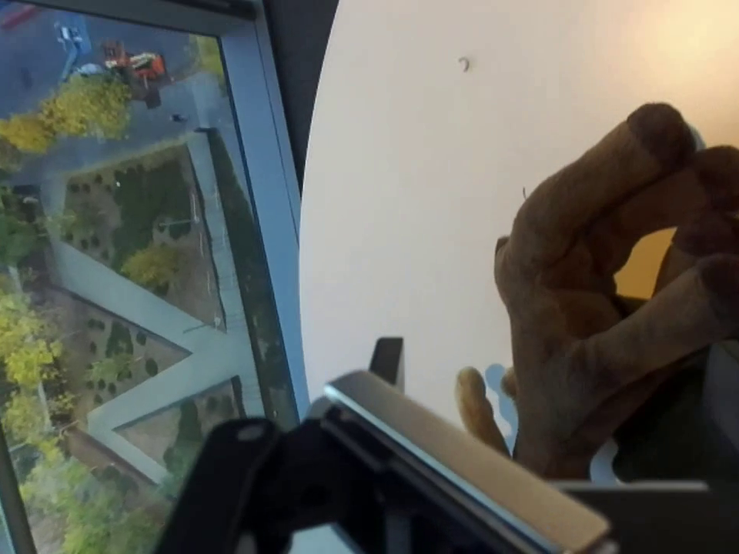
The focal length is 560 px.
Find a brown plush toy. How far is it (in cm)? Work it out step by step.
Pixel: (600, 351)
Opposite edges: (529, 196), (677, 361)
Apparent size = √((677 − 529)² + (361 − 196)²) = 222 px
True size ≈ 9.7 cm
Distance = focal length × true size ÷ apparent size = 560 × 9.7 ÷ 222 = 24.5 cm
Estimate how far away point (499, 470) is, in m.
0.086
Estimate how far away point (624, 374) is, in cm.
24.0
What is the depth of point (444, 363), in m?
0.366
